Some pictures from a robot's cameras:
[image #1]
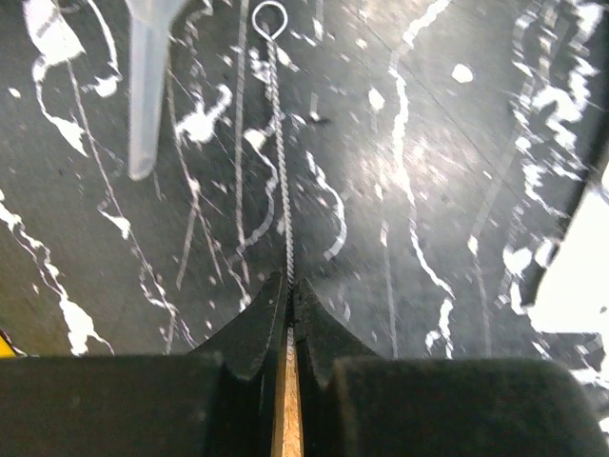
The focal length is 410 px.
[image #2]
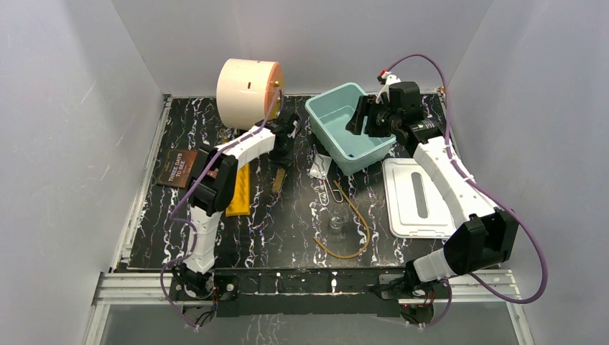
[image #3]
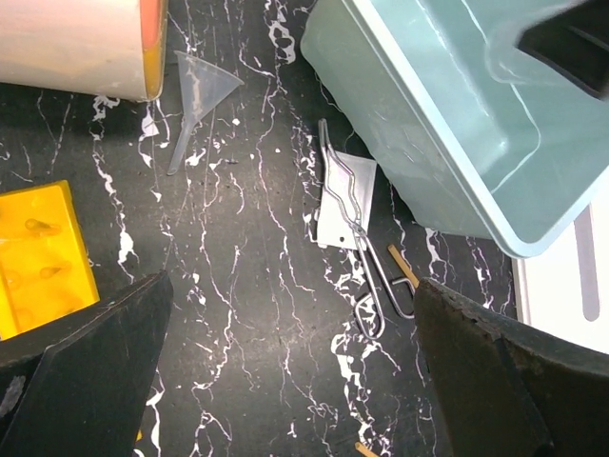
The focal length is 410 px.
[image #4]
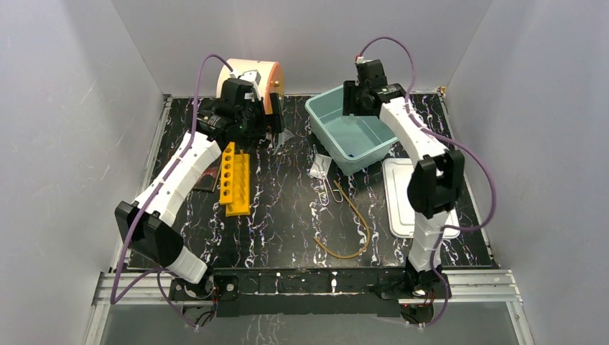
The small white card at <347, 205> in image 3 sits 433 mm from the camera.
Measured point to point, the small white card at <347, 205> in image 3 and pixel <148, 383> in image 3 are 328 mm apart.
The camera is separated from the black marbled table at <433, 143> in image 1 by 134 mm.
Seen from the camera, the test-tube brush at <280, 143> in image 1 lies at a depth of 133 mm.
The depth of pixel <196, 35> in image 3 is 385 mm.
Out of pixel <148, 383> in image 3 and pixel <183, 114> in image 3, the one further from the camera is pixel <183, 114> in image 3.
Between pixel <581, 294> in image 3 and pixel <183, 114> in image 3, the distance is 529 mm.
